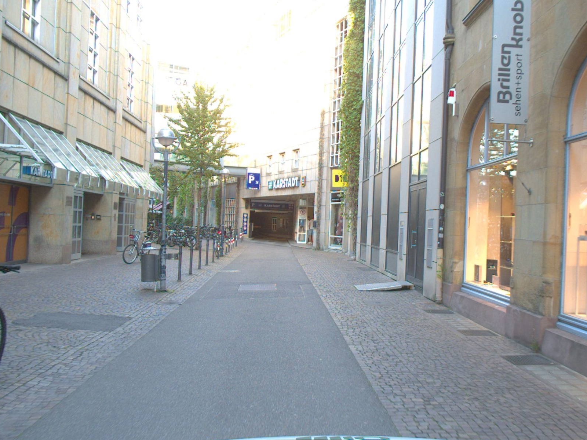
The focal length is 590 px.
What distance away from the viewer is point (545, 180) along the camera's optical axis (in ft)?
24.1

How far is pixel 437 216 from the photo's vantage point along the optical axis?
39.1 feet

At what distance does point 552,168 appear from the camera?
7132mm

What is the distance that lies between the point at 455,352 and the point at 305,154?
3040cm

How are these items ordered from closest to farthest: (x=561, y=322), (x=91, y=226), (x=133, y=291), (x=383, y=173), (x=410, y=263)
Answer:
(x=561, y=322), (x=133, y=291), (x=410, y=263), (x=383, y=173), (x=91, y=226)

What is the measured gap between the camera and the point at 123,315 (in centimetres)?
1004

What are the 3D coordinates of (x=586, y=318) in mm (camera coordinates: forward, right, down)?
(6586, 3305, 1059)

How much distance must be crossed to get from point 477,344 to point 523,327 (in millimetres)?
685

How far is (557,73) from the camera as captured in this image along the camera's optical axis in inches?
283

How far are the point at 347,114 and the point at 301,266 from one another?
7.68 metres

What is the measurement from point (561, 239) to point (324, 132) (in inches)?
1101

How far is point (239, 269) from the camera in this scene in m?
19.9

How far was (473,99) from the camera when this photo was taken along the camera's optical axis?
10.3 metres

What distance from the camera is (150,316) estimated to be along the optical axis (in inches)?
407

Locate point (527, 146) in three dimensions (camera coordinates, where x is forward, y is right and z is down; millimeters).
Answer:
(7934, 3167, -945)

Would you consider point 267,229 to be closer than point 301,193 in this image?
No

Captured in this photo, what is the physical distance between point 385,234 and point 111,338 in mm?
11322

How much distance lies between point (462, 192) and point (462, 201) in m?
0.15

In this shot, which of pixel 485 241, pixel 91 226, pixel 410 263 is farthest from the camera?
pixel 91 226

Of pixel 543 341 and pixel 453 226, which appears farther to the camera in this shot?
pixel 453 226

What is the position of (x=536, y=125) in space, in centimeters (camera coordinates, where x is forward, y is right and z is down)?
(760, 317, -118)

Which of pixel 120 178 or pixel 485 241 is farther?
pixel 120 178

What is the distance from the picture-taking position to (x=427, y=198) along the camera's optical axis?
1262 cm
